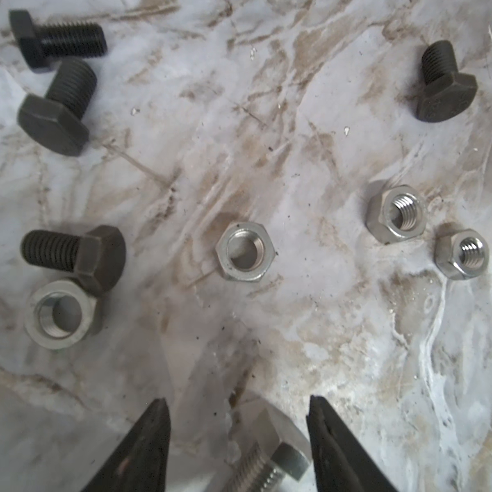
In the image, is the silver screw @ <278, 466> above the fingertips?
No.
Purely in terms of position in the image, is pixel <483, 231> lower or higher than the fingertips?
Pixel <483, 231> is higher in the image.
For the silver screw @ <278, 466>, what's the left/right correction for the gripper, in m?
Something like 0.013 m right.
